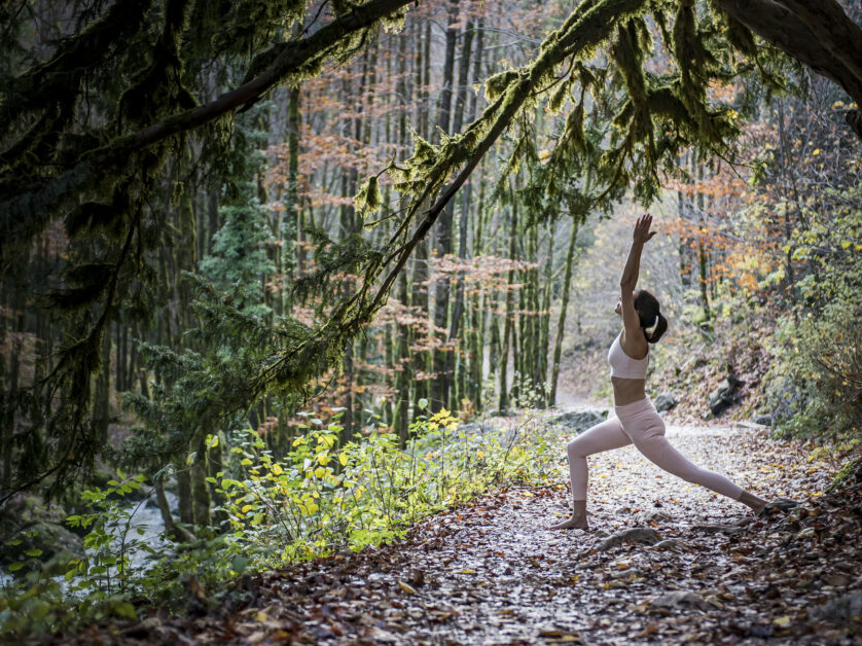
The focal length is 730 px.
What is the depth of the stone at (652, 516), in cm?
686.7
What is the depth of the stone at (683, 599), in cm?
395.5
